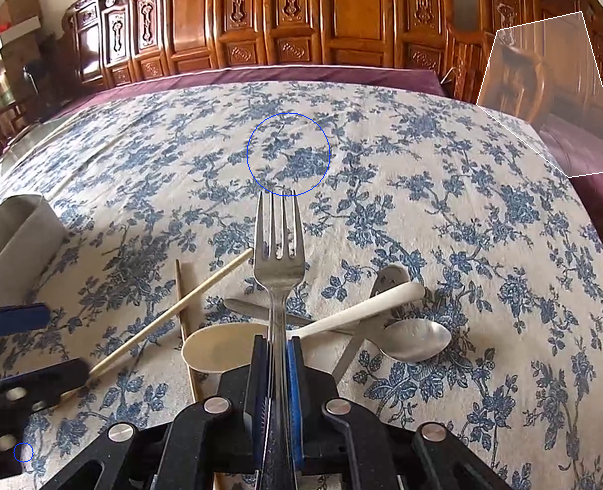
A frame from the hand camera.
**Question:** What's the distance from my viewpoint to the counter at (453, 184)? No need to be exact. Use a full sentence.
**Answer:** The z-distance from the camera to the counter at (453, 184) is 28 cm.

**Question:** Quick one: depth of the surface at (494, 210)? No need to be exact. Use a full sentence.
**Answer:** In camera coordinates, the surface at (494, 210) has a depth of 25 cm.

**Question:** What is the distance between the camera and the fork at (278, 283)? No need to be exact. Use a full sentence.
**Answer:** The fork at (278, 283) is at a depth of 15 cm.

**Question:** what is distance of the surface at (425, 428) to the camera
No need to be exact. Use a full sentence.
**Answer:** The z-distance from the camera to the surface at (425, 428) is 7 cm.

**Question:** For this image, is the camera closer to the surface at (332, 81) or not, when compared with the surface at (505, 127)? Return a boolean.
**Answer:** False

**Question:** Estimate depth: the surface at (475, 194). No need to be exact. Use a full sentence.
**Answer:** The surface at (475, 194) lies at roughly 27 cm from the camera.

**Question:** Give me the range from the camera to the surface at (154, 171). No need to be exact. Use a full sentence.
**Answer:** Seen from the camera, the surface at (154, 171) lies at a depth of 33 cm.

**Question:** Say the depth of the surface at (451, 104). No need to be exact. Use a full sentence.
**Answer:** The surface at (451, 104) lies at roughly 44 cm from the camera.

